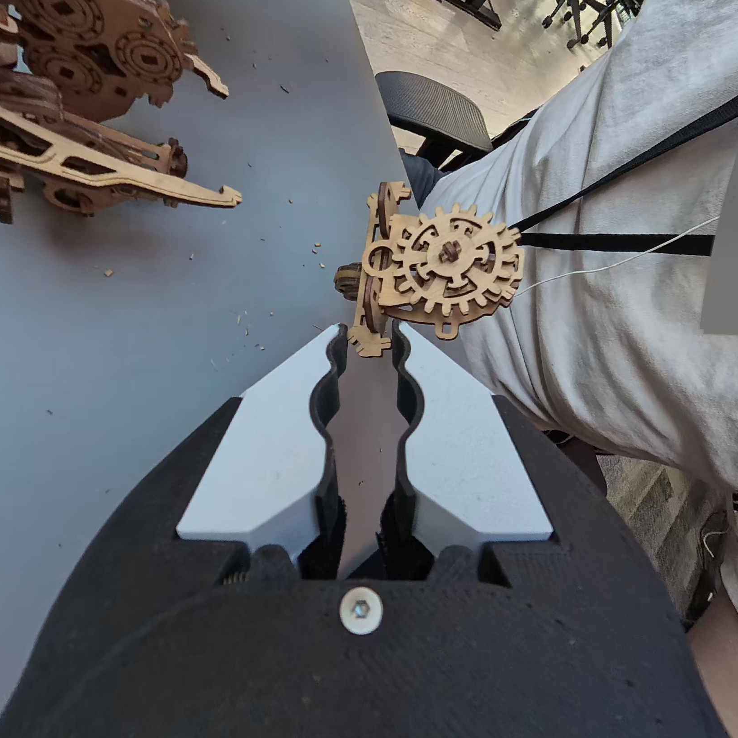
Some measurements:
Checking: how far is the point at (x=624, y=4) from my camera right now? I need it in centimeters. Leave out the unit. 281.1
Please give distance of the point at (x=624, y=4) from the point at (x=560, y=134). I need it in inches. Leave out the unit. 166.3
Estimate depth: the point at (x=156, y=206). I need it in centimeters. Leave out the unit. 15.1
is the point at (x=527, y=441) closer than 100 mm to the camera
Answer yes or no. Yes
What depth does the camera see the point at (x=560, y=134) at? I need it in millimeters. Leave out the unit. 268
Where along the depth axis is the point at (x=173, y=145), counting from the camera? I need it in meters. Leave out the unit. 0.136
